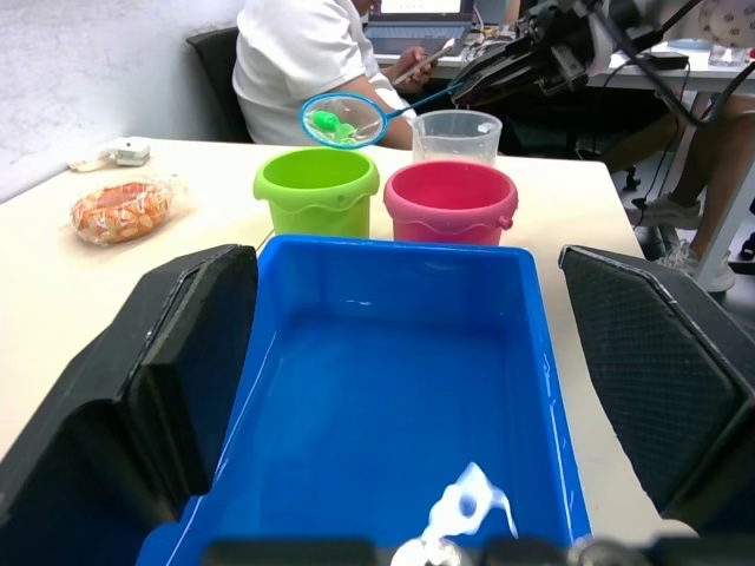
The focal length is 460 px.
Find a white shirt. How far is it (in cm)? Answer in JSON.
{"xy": [307, 58], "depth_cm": 82.9}
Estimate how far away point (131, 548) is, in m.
0.062
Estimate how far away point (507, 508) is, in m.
0.213
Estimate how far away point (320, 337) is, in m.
0.331
